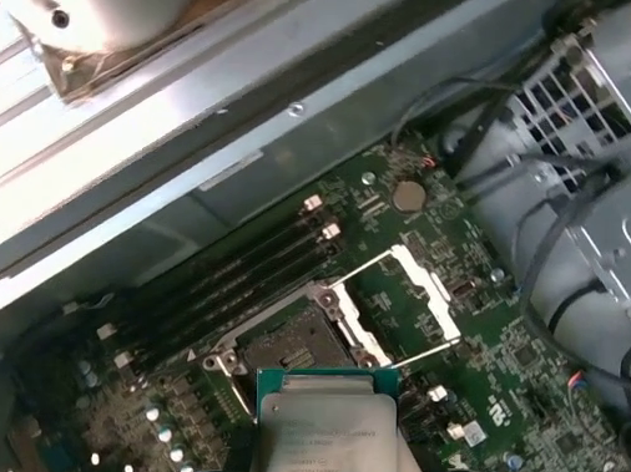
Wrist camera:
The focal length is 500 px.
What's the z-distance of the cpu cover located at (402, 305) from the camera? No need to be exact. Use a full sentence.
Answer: The estimated depth of the cpu cover located at (402, 305) from the camera is 12 in.
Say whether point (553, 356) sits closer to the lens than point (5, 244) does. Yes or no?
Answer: No.
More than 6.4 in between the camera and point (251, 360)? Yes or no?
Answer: Yes.
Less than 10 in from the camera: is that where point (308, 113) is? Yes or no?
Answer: Yes.
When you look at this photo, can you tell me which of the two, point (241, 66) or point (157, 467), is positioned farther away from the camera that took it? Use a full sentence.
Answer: Between point (241, 66) and point (157, 467), the greater distance from the camera belongs to point (241, 66).
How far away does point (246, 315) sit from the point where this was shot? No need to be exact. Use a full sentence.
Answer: Seen from the camera, point (246, 315) lies at a depth of 12 in.
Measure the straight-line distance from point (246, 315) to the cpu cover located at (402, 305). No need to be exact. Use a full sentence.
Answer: The 3D distance between point (246, 315) and the cpu cover located at (402, 305) comes to 4 in.
